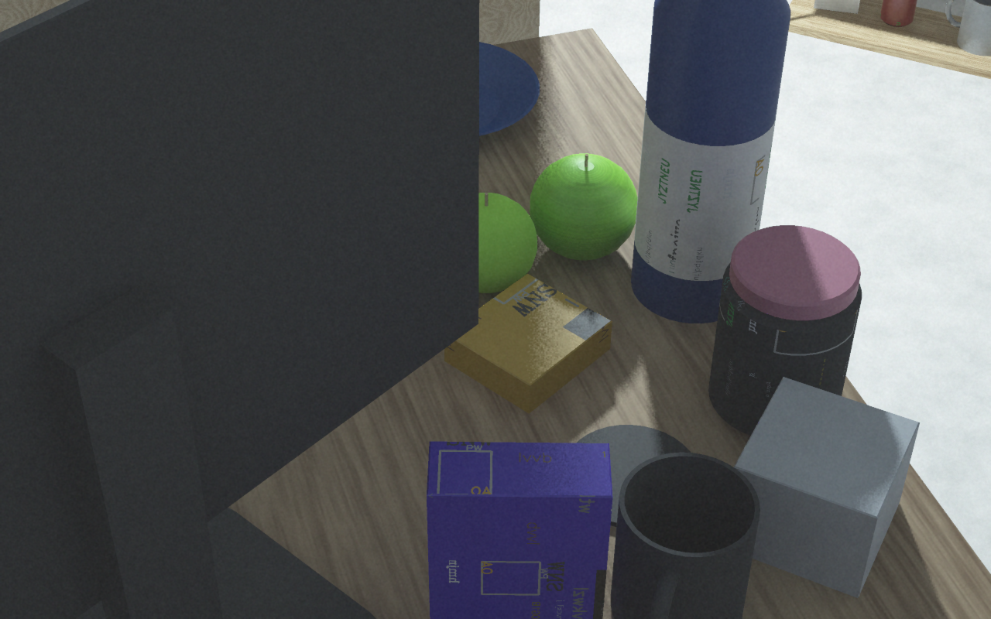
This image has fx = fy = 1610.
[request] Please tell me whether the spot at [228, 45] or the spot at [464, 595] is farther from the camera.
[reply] The spot at [464, 595].
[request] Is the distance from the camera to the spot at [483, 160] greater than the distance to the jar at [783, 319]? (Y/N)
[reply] Y.
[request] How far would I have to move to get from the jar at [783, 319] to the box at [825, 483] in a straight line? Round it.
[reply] 0.11 m.
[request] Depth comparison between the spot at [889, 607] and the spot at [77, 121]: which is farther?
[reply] The spot at [889, 607].
